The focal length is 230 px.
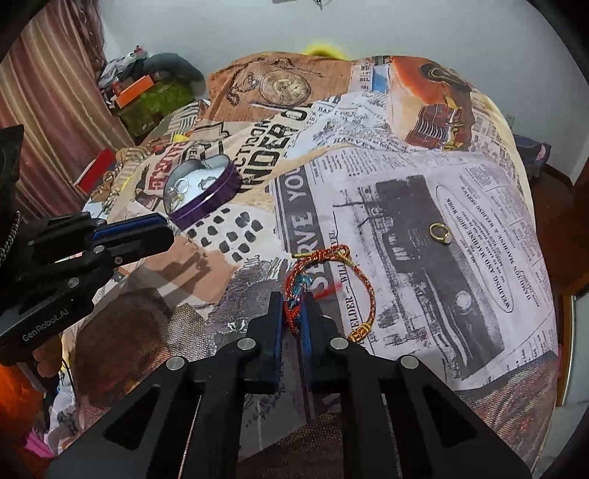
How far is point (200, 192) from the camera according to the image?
0.824 feet

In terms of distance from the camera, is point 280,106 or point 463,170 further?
point 280,106

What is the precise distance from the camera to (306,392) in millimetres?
97

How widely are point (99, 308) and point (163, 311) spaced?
9.2 cm

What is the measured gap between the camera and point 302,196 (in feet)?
0.601

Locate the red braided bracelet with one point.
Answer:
(363, 291)

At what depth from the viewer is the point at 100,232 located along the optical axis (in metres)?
0.106

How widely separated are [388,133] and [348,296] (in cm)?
25.6

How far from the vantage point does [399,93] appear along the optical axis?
15.95 inches

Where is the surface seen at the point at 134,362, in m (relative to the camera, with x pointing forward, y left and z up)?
(0.111, 0.103, -0.079)

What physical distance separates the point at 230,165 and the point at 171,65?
1.552m

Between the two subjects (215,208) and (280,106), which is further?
(280,106)

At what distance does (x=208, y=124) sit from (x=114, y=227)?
48.7 centimetres

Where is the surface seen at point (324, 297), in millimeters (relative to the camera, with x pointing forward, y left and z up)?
(135, -22, -33)

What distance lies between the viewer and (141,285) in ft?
0.528

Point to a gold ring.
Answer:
(441, 233)

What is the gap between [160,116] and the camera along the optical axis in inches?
39.94

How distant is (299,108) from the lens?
326 mm

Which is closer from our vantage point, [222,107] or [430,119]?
[430,119]
